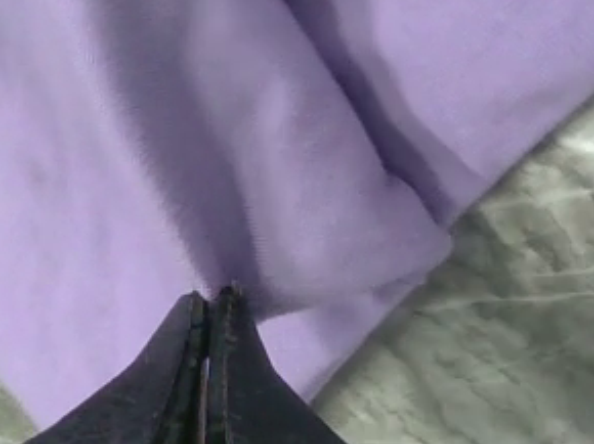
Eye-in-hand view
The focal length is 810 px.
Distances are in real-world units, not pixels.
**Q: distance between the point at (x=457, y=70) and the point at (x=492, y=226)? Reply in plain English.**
Taking depth into account, the point at (x=457, y=70) and the point at (x=492, y=226) are 3.4 centimetres apart.

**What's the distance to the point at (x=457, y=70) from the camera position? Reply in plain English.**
The point at (x=457, y=70) lies at roughly 14.3 centimetres from the camera.

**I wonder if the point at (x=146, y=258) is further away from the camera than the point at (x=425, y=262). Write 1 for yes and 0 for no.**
1

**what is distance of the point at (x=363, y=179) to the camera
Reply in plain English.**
Measured from the camera, the point at (x=363, y=179) is 15.2 centimetres away.

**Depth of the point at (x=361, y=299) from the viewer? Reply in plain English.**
Looking through the camera, the point at (x=361, y=299) is about 17.4 centimetres away.

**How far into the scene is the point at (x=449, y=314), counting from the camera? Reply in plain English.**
From the viewpoint of this photo, the point at (x=449, y=314) is 17.4 centimetres away.

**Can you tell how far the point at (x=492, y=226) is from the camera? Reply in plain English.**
Measured from the camera, the point at (x=492, y=226) is 16.0 centimetres away.

